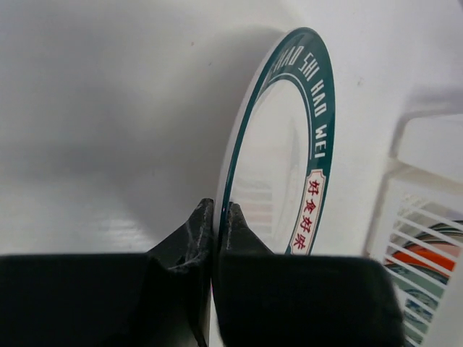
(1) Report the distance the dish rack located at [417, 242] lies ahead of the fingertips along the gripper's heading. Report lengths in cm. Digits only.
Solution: 8.3
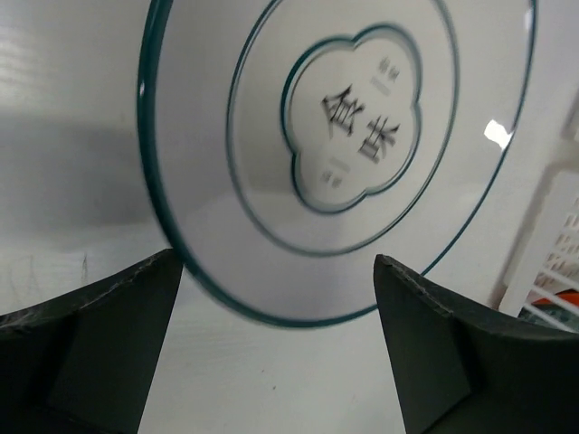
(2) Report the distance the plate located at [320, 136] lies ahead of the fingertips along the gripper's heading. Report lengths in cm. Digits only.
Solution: 6.7
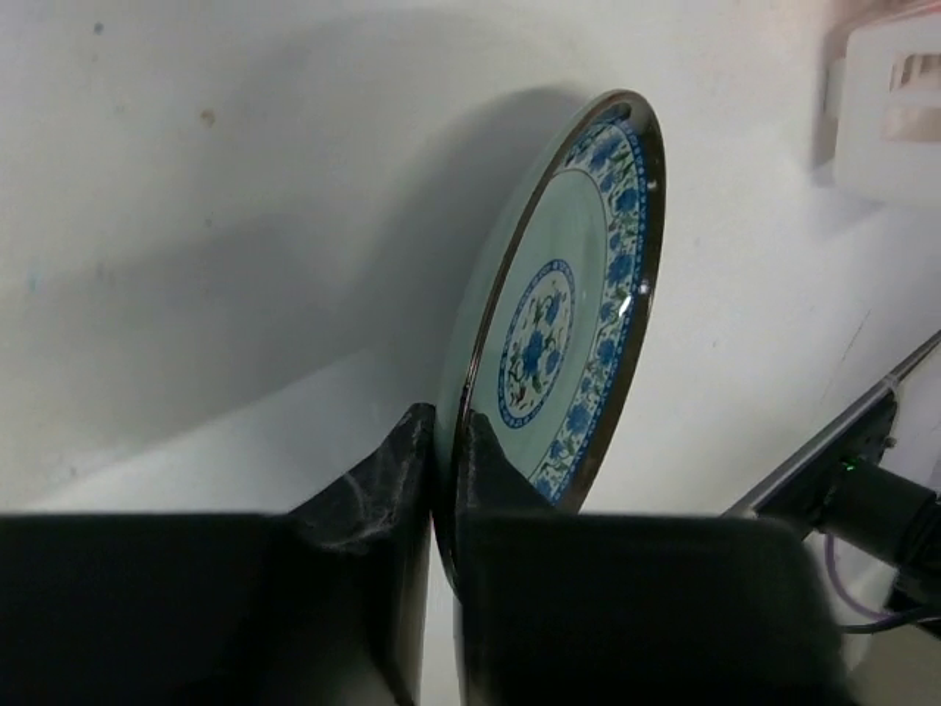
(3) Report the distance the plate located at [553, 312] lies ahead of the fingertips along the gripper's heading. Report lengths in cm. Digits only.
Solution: 5.1
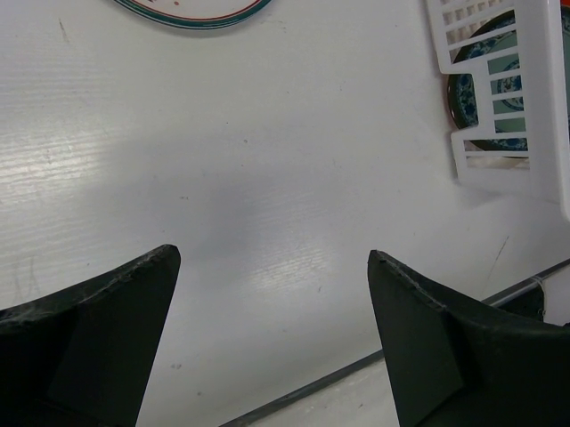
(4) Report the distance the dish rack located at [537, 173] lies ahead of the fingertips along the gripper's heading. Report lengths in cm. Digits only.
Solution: 16.2
